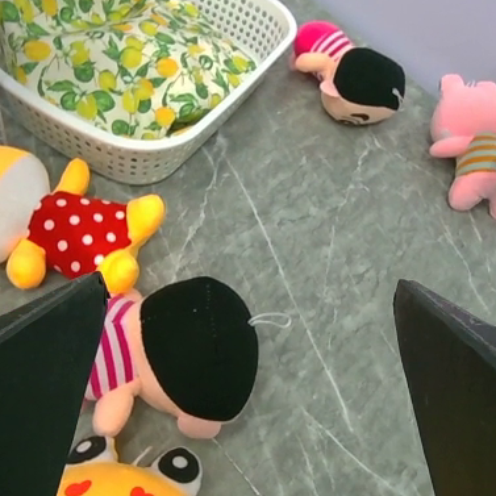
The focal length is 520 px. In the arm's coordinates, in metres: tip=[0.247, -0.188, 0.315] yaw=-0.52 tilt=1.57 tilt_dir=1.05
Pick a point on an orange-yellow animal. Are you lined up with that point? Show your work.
Orange-yellow animal: at (8, 219)
Where the gripper would land if lowered vertically: (165, 482)
Offset right in the image ≈ -0.148 m
Offset up in the image ≈ 0.176 m
Image right, in the arm's axes = (cos(yaw), sin(yaw)) = (cos(-0.52), sin(-0.52)) = (0.868, -0.497)
Image up, in the arm's axes = (-sin(yaw), cos(yaw)) = (0.497, 0.868)
Move = offset right · image right + offset up · image up = -0.148 · (0.868, -0.497) + 0.176 · (0.497, 0.868) = (-0.041, 0.226) m
Target = tip + move = (0.247, -0.188) + (-0.041, 0.226) = (0.206, 0.038) m
Length of the move = √((-0.041)² + 0.226²) = 0.230 m
Lined up (within 0.02 m)? 0.230 ≥ 0.02, so no
